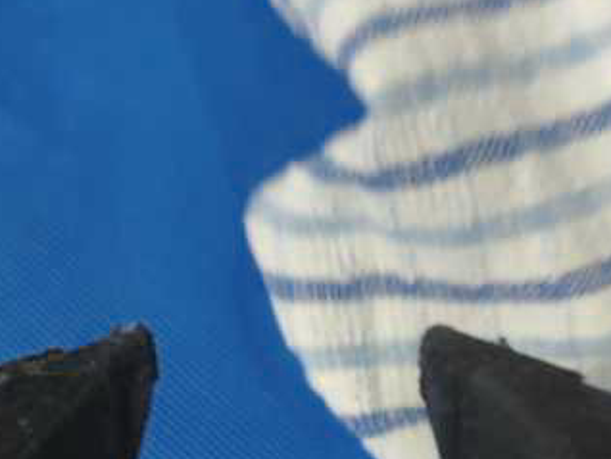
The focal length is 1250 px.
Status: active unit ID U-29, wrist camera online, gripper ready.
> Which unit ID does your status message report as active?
U-29
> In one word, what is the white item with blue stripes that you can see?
Cloth
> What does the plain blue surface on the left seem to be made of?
It seems to be made of woven fabric.
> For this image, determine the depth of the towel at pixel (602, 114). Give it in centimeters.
roughly 24.6 centimeters
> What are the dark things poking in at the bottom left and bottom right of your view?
Your gripper's fingertips
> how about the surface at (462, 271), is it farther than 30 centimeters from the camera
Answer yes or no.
no
